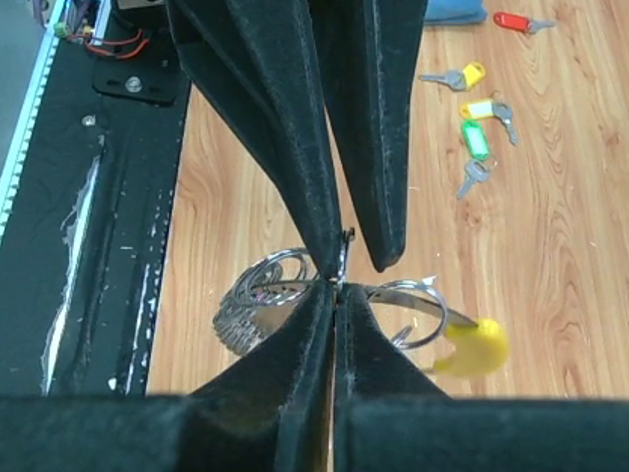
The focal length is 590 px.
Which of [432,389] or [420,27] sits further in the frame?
[420,27]

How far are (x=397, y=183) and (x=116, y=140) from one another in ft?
1.40

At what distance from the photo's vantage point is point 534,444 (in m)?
0.03

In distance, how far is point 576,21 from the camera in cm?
71.3

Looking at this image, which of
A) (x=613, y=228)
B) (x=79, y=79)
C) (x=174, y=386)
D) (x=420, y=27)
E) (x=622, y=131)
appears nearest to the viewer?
(x=420, y=27)

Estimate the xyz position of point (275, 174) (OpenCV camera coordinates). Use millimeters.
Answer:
(-10, -16, 154)

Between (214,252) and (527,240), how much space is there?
0.30 meters

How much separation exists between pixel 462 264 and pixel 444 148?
4.94 inches

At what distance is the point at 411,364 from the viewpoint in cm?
9.2

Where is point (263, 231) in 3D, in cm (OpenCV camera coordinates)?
(-4.3, -0.4, 50.8)

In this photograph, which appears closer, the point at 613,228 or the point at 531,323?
the point at 531,323

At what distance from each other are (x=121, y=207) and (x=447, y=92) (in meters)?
0.35

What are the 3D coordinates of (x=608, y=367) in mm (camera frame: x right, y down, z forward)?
(273, 122, 525)

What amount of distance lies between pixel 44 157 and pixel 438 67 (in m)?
0.40

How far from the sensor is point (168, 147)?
20.49 inches

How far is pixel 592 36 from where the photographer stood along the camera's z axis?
70.7 cm

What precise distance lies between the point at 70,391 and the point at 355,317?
370 mm

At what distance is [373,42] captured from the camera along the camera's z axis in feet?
0.40

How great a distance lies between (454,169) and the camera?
0.58 metres

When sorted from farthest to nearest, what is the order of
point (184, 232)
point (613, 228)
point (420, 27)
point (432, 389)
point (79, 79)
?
point (613, 228), point (79, 79), point (184, 232), point (420, 27), point (432, 389)

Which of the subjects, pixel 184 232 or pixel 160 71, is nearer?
pixel 184 232

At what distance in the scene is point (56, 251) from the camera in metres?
0.46

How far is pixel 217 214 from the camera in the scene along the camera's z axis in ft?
1.66
